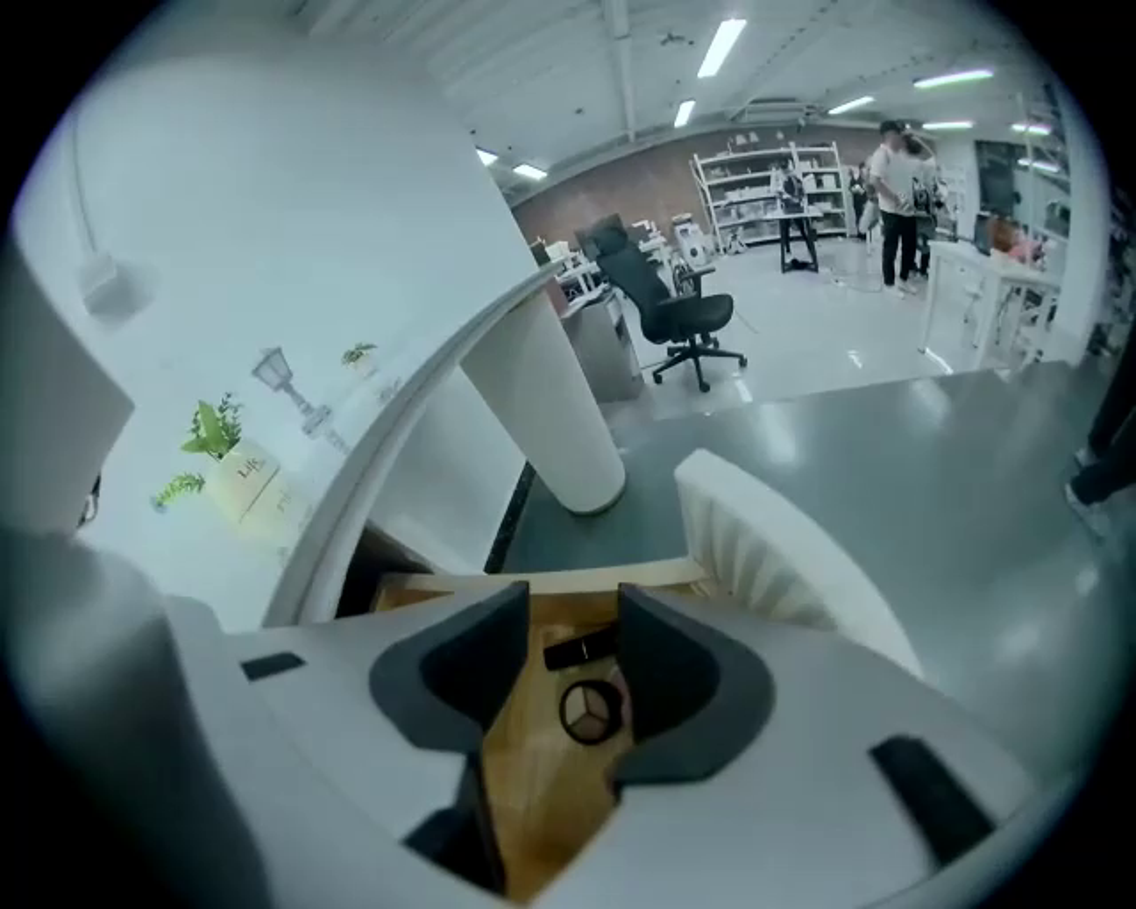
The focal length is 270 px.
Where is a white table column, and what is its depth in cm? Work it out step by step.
Pixel: (558, 416)
Endpoints: (513, 441), (588, 387)
Apparent size = sqrt((588 - 513)^2 + (441 - 387)^2) = 92 px
True size ≈ 25.4 cm
Depth = focal length * true size / apparent size = 270 * 25.4 / 92 = 74.5 cm
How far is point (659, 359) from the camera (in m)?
2.099
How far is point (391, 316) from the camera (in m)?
0.667
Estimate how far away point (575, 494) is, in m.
0.886
